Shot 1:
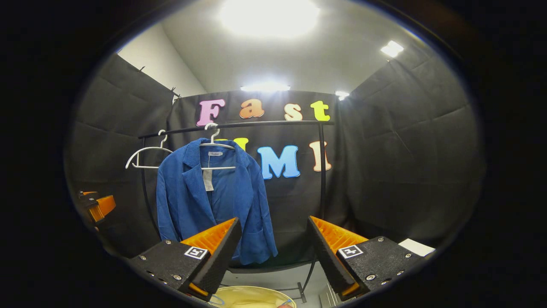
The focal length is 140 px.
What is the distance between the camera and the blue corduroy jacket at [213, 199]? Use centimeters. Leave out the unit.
47.7

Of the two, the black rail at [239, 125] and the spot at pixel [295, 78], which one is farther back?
spot at pixel [295, 78]

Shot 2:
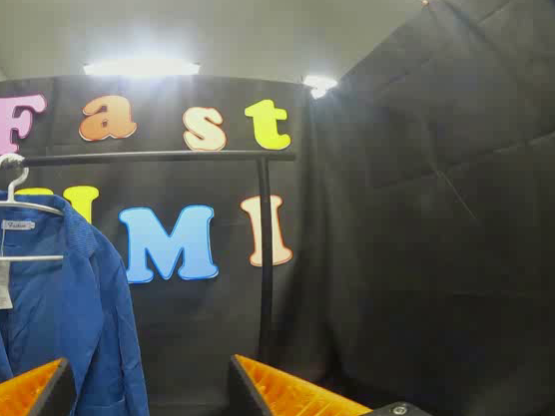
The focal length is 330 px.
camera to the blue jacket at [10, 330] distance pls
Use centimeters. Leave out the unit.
34.1

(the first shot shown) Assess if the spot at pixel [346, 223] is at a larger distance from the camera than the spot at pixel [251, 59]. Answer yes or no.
No.

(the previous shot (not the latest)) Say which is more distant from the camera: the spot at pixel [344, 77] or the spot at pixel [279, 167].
spot at pixel [344, 77]

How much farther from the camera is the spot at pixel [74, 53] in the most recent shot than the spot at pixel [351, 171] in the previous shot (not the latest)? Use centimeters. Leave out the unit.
123.4

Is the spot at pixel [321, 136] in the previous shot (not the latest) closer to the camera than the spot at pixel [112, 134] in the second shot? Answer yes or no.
Yes.

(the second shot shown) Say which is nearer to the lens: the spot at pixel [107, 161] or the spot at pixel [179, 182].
spot at pixel [107, 161]

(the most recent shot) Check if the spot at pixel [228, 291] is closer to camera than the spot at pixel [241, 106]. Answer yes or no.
Yes.

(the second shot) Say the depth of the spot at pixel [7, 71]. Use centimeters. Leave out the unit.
213.7

